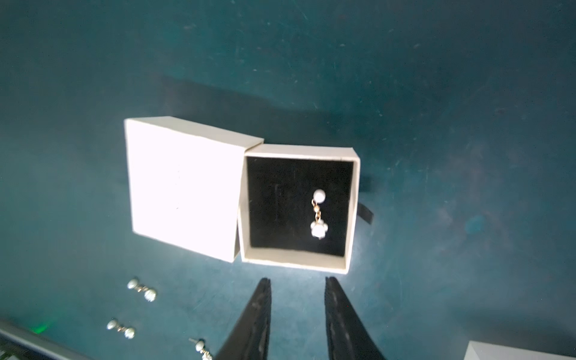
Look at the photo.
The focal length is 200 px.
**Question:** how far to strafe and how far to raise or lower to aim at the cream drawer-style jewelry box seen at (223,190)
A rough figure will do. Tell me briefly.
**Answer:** Roughly 2 in to the left and 1 in up.

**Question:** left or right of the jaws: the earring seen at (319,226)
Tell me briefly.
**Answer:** The answer is right.

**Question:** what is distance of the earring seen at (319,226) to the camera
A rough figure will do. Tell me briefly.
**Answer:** 6 in from the camera.

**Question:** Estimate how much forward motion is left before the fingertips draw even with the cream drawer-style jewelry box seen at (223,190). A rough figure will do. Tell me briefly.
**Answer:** About 2 in.

